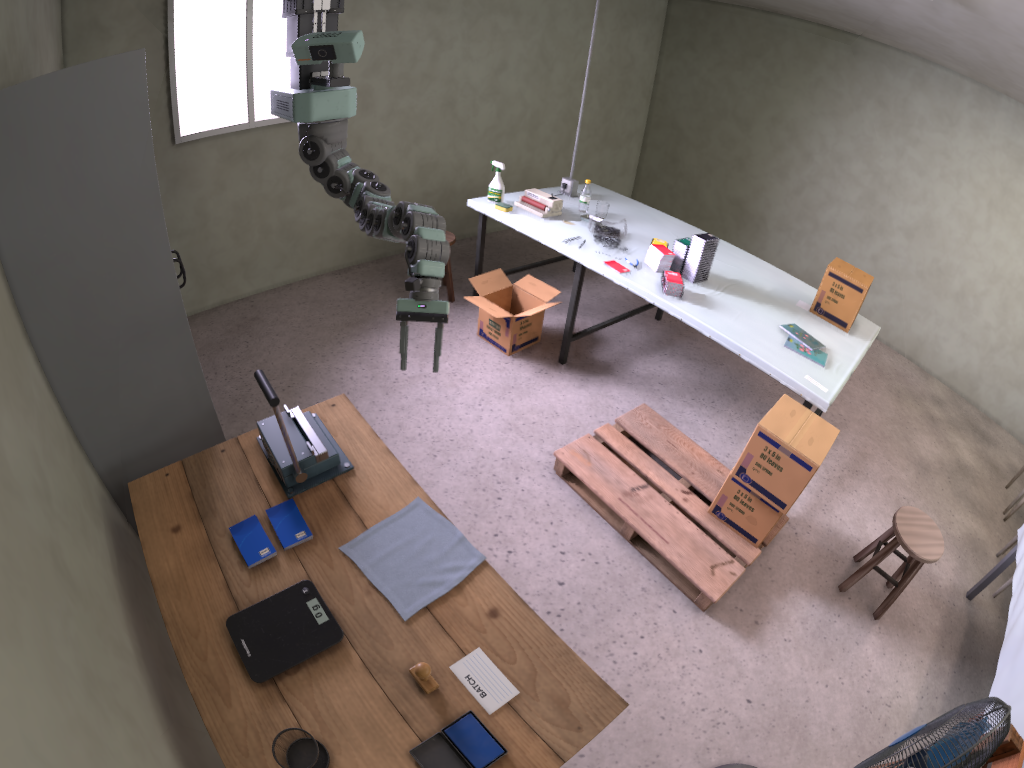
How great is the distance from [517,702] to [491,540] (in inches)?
46.27

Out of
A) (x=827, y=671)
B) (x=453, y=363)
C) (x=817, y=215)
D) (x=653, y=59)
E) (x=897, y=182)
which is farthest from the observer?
(x=653, y=59)

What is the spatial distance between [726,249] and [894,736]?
284.9 cm

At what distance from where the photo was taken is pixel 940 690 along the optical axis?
138.6 centimetres

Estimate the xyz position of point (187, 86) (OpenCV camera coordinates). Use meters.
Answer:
(-1.957, -1.794, 2.199)

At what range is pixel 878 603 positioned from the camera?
5.897 feet

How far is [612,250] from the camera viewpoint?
8.526 feet

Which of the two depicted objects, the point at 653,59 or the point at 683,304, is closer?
the point at 683,304

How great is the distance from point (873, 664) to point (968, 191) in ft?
12.84

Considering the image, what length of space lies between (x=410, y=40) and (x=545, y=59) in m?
1.38

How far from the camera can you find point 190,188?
102.18 inches

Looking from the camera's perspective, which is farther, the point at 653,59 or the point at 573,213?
the point at 653,59

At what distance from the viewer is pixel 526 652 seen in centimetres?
91.8

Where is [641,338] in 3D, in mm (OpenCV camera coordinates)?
(897, -315, 3381)

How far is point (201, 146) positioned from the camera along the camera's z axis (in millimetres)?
2494

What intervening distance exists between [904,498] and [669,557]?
6.055 ft

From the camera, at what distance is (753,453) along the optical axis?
1732mm

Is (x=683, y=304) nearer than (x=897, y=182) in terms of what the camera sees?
Yes

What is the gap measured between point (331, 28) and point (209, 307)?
103.44 inches

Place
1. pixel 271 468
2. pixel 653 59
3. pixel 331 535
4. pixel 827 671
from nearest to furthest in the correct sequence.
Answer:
pixel 331 535 → pixel 271 468 → pixel 827 671 → pixel 653 59

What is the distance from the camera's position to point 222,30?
6.986ft

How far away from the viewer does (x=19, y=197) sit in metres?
0.68

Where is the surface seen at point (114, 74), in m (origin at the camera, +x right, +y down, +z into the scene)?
(-0.871, -0.678, 0.700)
